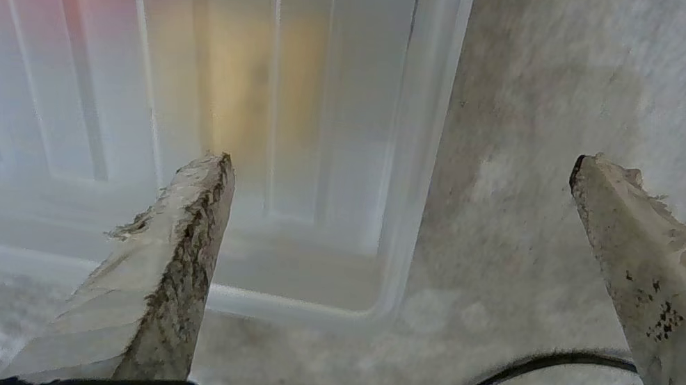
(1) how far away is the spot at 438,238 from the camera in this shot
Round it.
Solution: 22 cm
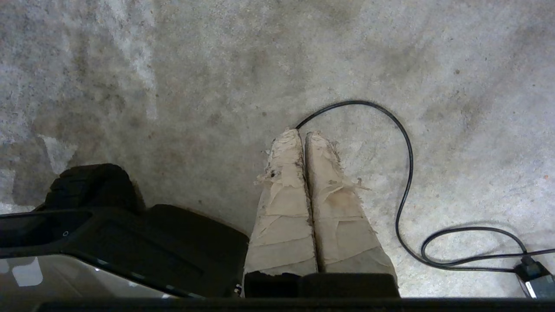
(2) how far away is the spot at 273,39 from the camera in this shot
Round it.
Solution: 40 cm
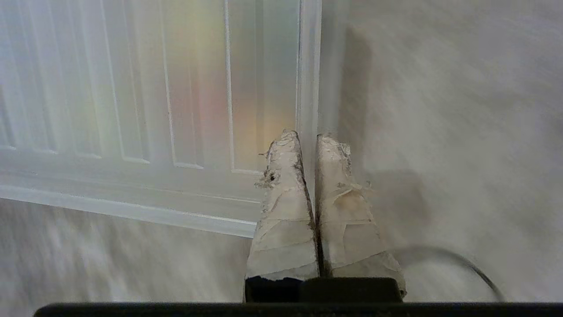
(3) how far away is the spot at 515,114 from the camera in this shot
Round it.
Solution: 30 cm
